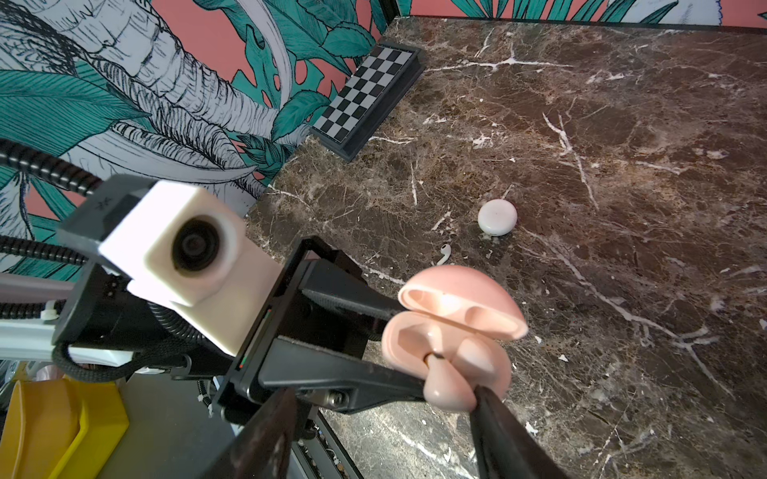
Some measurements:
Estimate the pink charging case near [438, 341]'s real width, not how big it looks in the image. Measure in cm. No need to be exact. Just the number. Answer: 4
